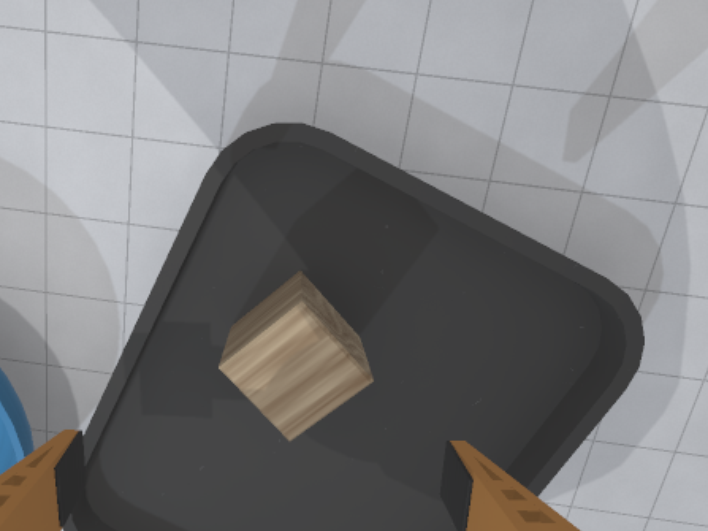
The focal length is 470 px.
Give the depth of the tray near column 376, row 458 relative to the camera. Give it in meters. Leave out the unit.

0.209

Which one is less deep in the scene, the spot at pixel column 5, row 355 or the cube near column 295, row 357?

cube near column 295, row 357

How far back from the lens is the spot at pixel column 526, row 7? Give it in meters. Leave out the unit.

0.170

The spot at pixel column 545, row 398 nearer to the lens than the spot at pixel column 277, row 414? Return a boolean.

False

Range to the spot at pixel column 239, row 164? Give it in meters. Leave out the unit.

0.167

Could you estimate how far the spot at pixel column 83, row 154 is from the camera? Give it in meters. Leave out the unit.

0.160

